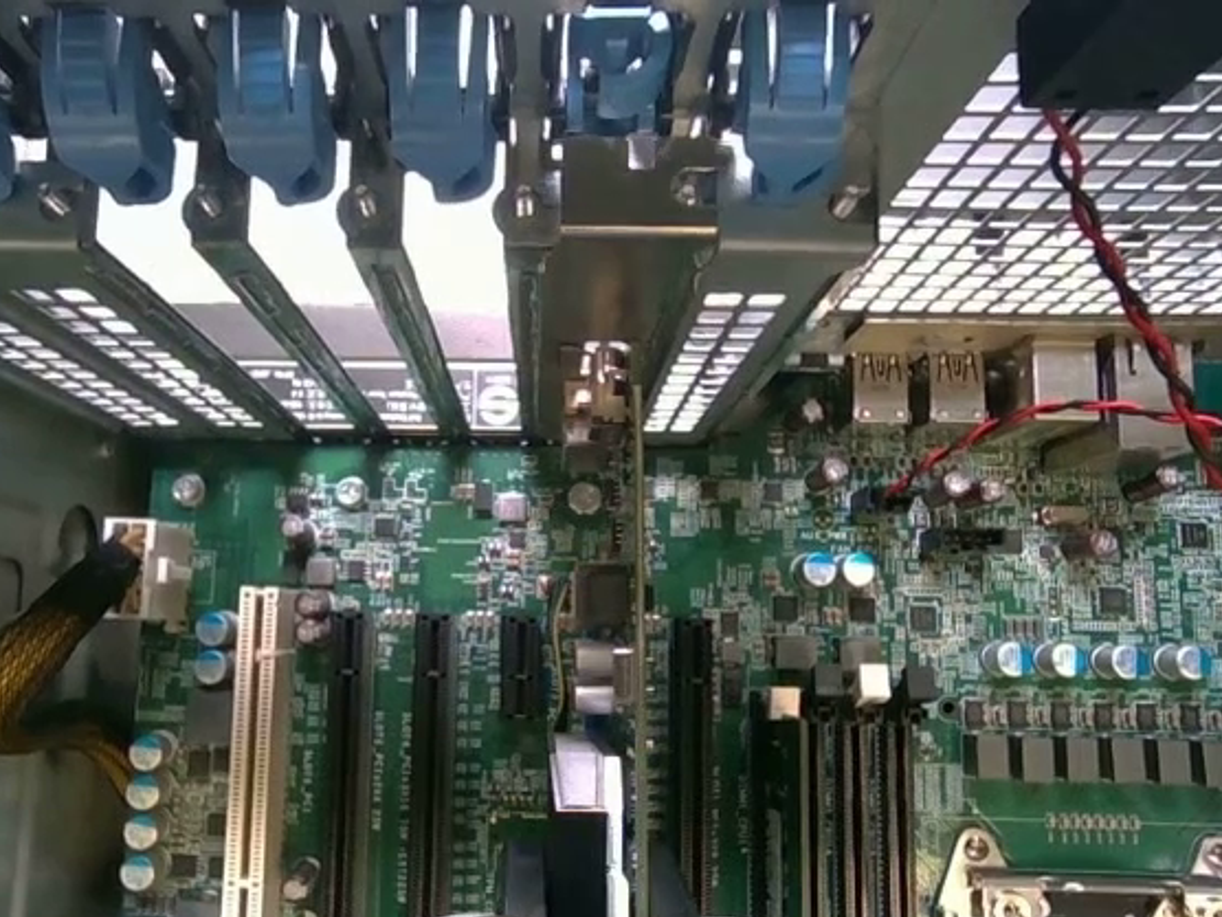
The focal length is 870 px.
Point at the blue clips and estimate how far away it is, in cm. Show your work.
Position in the image: (278, 100)
Edge pixels: (219, 111), (325, 97)
Span in pixels = sqrt((325 - 219)^2 + (111 - 97)^2) = 107 px
Physical span: about 1.2 cm
Distance = focal length * physical span / span in pixels = 870 * 1.2 / 107 = 9.8 cm
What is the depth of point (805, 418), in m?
0.209
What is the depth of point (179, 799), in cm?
20.8
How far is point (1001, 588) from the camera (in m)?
0.211
